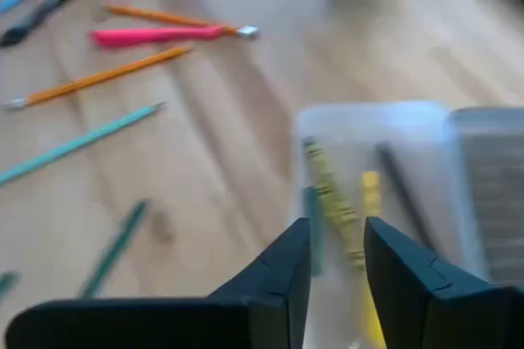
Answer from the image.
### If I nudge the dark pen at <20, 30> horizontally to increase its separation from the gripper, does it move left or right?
left

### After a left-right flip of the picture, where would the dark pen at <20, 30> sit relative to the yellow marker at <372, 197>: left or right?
right

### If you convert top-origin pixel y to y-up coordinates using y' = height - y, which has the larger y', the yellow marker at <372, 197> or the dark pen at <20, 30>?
the dark pen

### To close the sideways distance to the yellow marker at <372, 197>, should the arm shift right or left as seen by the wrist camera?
right

